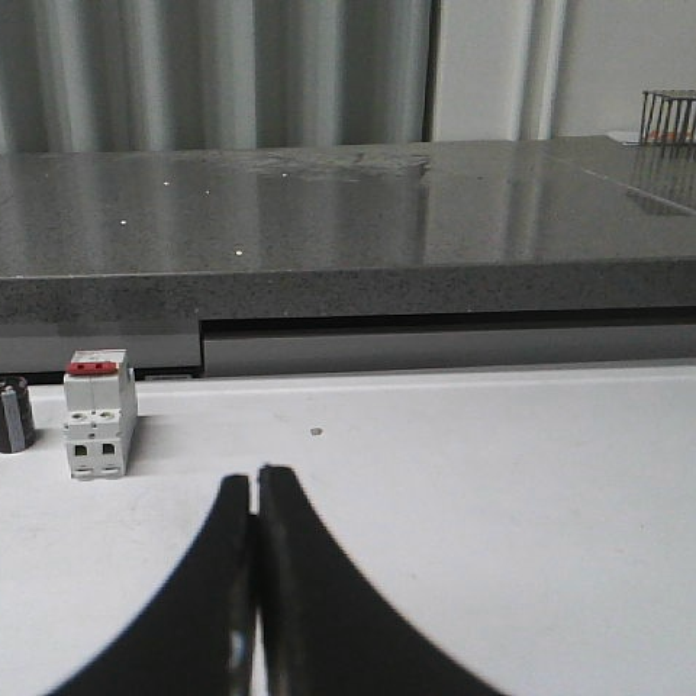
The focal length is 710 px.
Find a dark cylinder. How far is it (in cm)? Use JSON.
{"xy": [6, 402], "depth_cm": 47.8}
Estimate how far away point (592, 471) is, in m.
0.46
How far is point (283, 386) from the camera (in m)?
0.57
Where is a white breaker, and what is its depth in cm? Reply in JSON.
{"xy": [100, 392], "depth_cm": 45.0}
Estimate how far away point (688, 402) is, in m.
0.53
